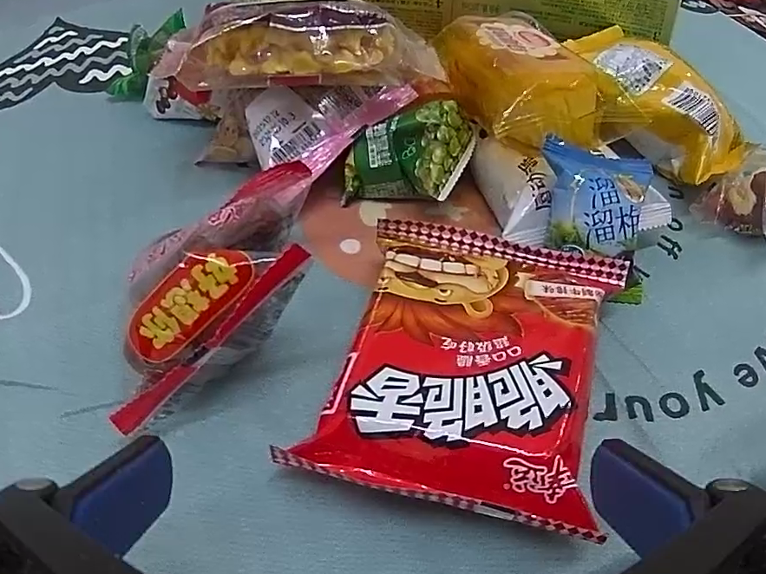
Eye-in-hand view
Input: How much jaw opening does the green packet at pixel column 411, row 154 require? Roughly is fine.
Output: Approx. 5 cm.
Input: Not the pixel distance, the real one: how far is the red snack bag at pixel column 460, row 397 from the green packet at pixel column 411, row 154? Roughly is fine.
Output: Approx. 12 cm.
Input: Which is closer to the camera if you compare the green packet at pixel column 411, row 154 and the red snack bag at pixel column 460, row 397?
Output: The red snack bag.
